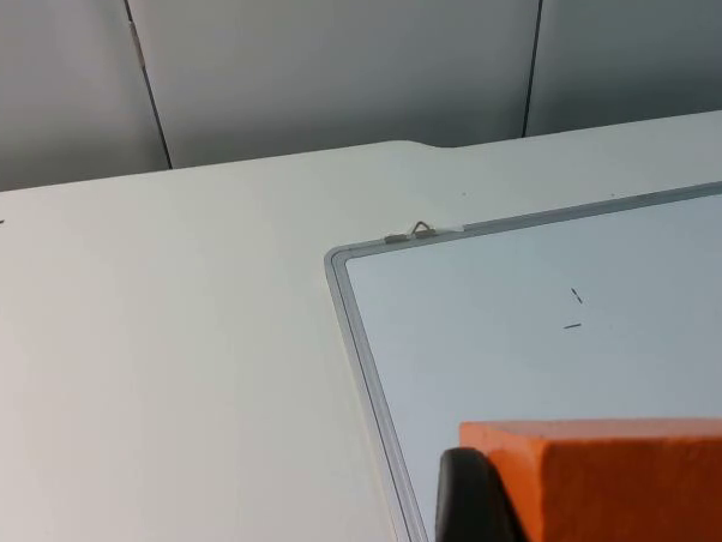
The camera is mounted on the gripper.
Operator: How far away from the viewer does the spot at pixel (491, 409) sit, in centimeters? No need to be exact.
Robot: 50 centimeters
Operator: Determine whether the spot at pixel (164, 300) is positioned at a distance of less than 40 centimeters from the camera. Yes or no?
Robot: no
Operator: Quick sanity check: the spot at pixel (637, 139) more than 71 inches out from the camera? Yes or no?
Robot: no
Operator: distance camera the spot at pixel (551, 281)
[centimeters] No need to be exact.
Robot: 59 centimeters
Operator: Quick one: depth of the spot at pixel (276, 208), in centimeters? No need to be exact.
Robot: 70 centimeters
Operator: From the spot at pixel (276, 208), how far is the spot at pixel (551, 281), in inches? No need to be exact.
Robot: 11 inches
